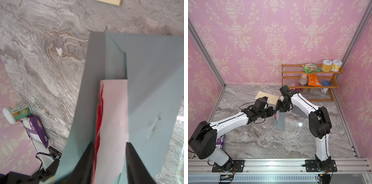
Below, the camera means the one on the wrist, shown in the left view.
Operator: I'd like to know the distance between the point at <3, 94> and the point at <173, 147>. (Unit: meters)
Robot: 0.70 meters.
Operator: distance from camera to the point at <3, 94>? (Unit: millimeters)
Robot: 575 millimeters.
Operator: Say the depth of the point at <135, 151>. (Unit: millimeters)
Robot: 77 millimeters.
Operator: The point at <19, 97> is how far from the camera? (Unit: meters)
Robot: 0.54 meters.
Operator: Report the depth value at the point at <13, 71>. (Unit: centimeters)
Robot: 46 centimeters.
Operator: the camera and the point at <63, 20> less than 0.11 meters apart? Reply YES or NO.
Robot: NO.
